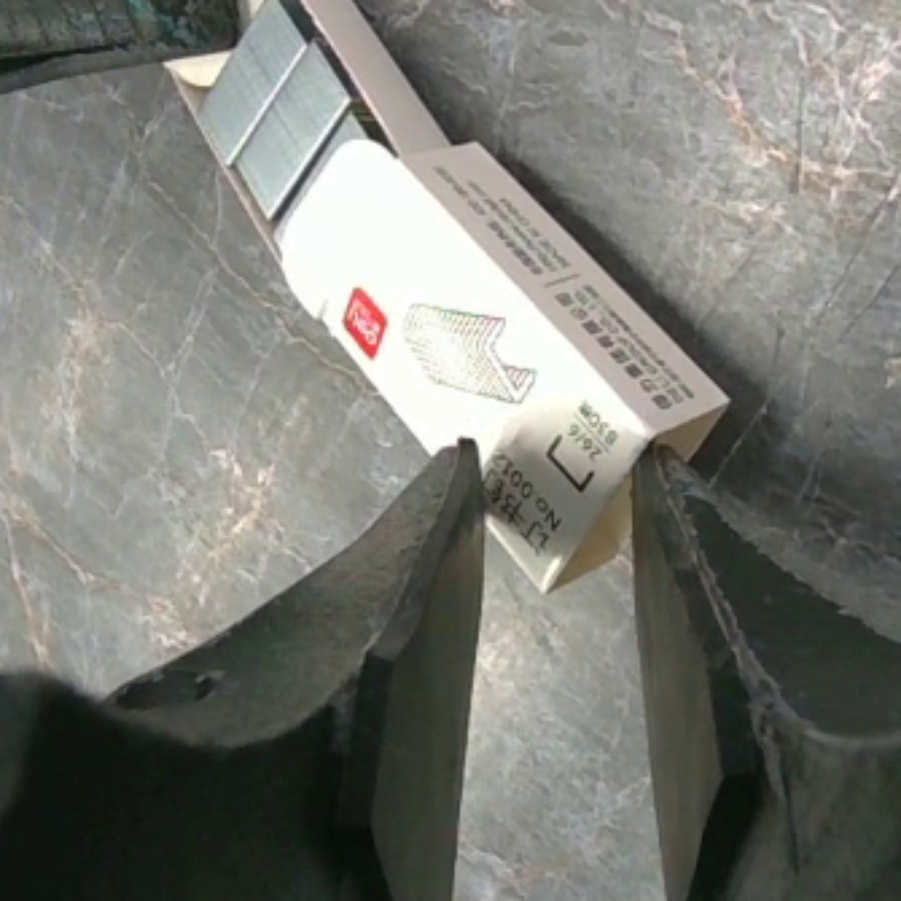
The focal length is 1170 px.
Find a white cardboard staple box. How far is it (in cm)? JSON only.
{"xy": [512, 353], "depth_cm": 14.9}
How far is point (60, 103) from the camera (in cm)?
23.5
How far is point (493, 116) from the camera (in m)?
0.17
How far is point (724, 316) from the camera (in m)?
0.15
